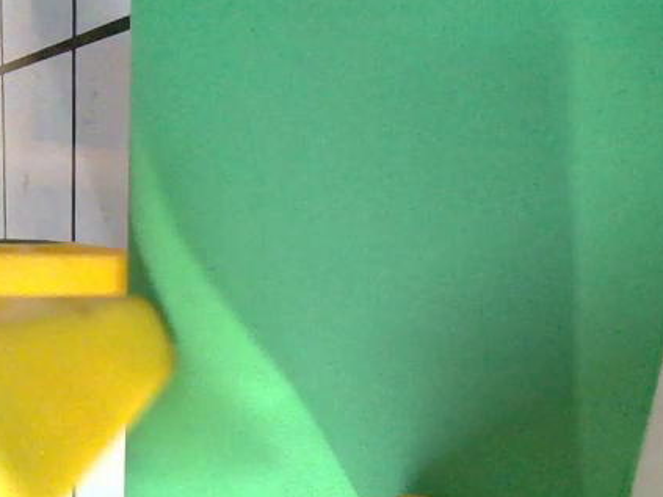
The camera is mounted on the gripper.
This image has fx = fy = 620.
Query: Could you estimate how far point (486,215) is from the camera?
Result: 7.9 centimetres
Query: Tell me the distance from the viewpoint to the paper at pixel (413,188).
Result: 8.7 centimetres
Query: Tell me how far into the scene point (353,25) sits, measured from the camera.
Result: 9.4 centimetres
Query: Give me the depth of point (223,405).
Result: 12.2 centimetres
